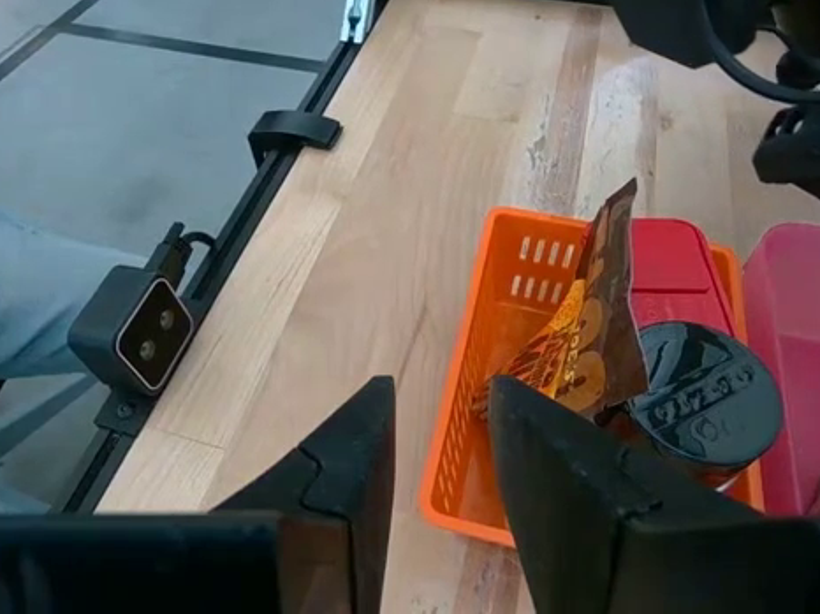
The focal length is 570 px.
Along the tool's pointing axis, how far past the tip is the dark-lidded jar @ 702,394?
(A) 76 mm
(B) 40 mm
(B) 40 mm
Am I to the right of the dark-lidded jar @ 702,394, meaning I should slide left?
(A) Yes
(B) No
(B) No
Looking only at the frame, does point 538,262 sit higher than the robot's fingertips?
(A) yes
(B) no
(A) yes
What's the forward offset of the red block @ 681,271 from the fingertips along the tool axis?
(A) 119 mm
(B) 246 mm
(A) 119 mm
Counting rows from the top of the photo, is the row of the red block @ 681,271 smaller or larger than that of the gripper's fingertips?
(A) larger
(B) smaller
(B) smaller
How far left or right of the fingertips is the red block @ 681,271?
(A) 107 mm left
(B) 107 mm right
(B) 107 mm right
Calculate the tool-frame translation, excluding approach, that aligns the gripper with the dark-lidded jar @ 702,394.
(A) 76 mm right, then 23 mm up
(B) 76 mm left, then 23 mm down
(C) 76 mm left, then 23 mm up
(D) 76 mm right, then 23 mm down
(D) 76 mm right, then 23 mm down
